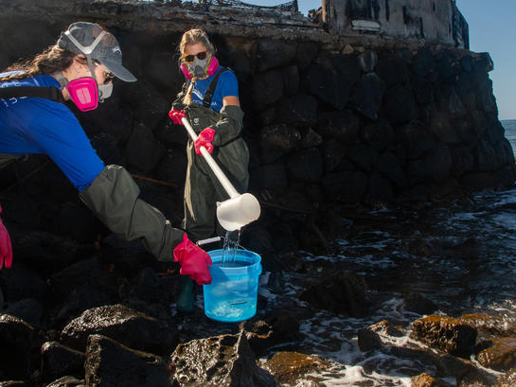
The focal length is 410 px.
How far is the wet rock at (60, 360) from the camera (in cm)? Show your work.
Edges: (41, 360), (85, 359)
Real size ≈ 22.3 cm
Size in pixels = sqrt((85 - 41)^2 + (360 - 359)^2) = 44 px
Distance = focal length * real size / size in pixels = 410 * 22.3 / 44 = 207.8 cm
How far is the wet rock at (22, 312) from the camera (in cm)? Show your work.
Edges: (7, 305), (43, 322)
Real size ≈ 28.8 cm
Size in pixels = sqrt((43 - 7)^2 + (322 - 305)^2) = 40 px
Distance = focal length * real size / size in pixels = 410 * 28.8 / 40 = 295.2 cm
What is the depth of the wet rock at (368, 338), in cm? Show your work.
Edges: (357, 342), (382, 342)
Real size ≈ 16.7 cm
Size in pixels = 382 - 357 = 25 px
Distance = focal length * real size / size in pixels = 410 * 16.7 / 25 = 273.9 cm
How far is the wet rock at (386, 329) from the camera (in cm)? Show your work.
Edges: (368, 325), (405, 334)
Real size ≈ 26.7 cm
Size in pixels = sqrt((405 - 368)^2 + (334 - 325)^2) = 38 px
Distance = focal length * real size / size in pixels = 410 * 26.7 / 38 = 288.1 cm
